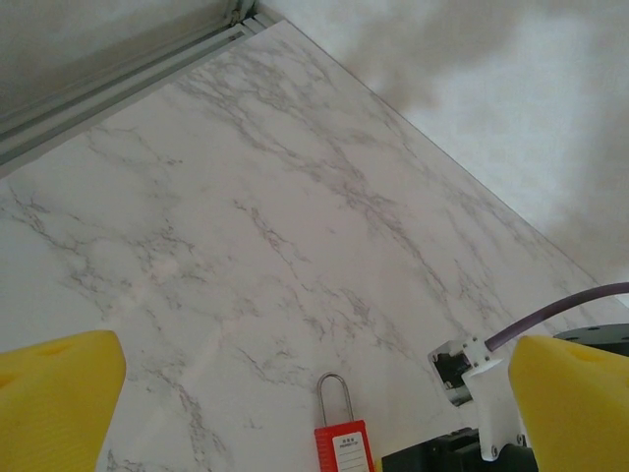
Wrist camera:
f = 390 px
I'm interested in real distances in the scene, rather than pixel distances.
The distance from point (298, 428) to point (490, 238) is 39 centimetres.
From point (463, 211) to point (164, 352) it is 44 centimetres.
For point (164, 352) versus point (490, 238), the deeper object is point (490, 238).
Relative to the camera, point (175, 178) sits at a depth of 37 centimetres.
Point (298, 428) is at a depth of 31 centimetres.
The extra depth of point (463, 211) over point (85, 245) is 25 centimetres.
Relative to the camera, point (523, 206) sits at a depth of 61 centimetres.
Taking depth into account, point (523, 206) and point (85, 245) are 60 centimetres apart.
